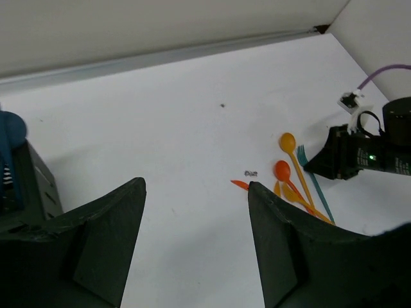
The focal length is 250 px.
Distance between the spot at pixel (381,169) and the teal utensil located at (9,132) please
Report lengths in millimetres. 531
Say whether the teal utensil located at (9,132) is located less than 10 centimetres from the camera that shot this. No.
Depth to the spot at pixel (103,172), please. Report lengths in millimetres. 433
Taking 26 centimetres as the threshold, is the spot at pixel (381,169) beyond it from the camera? Yes.
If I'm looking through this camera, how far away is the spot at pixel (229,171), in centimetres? 50.0
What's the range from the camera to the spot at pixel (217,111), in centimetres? 55.6
